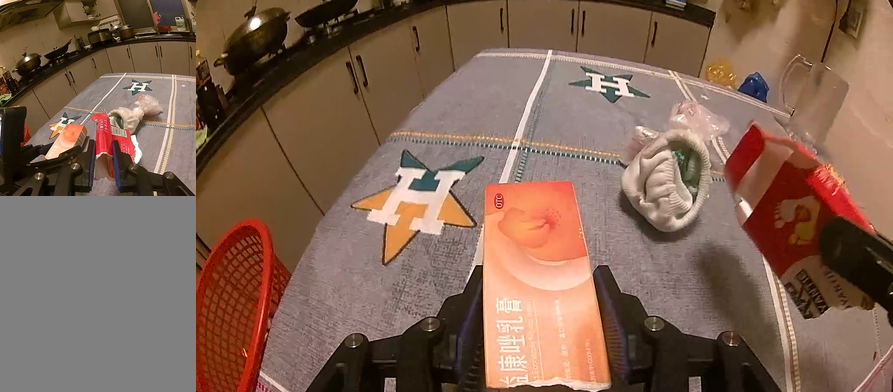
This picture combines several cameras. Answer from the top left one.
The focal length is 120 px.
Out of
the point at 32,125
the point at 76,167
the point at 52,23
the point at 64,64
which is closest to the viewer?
the point at 76,167

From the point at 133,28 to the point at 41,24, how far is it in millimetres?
1451

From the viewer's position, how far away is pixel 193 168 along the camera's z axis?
116mm

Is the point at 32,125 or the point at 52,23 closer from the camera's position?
the point at 32,125

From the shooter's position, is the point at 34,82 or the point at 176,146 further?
the point at 34,82

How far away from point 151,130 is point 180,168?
0.103 metres

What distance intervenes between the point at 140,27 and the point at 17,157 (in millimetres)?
2134

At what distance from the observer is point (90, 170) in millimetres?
71

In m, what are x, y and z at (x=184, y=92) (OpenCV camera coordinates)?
(0.256, -0.025, 0.287)

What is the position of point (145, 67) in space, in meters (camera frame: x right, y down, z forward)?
(0.601, -0.407, 1.399)

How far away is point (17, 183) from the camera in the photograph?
79mm

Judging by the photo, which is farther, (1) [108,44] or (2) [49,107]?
(1) [108,44]

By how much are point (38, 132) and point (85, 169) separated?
313mm

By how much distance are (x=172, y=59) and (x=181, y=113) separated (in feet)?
4.002

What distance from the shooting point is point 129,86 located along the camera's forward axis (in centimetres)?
41.1

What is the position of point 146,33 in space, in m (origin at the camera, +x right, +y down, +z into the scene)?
(0.728, -1.026, 1.553)

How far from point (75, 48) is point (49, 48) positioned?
472 mm

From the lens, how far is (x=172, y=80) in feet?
1.183

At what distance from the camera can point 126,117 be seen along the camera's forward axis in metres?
0.206

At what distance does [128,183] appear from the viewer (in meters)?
0.057

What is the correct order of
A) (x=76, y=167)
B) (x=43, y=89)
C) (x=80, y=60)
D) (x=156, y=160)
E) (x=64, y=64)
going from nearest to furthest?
(x=76, y=167) < (x=156, y=160) < (x=43, y=89) < (x=64, y=64) < (x=80, y=60)

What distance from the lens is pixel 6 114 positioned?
9.1 cm

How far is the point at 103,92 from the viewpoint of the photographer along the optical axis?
0.424 meters
